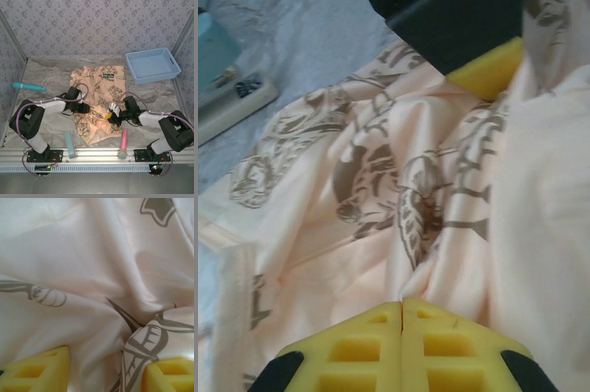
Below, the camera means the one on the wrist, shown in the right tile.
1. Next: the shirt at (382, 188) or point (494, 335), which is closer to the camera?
point (494, 335)
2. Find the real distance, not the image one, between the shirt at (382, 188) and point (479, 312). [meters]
0.082 m
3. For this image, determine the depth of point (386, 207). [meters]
0.159 m
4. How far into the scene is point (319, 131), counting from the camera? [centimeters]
18.3 cm
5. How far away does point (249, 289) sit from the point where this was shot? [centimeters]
13.3 cm
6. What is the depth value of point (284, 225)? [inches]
5.8 in
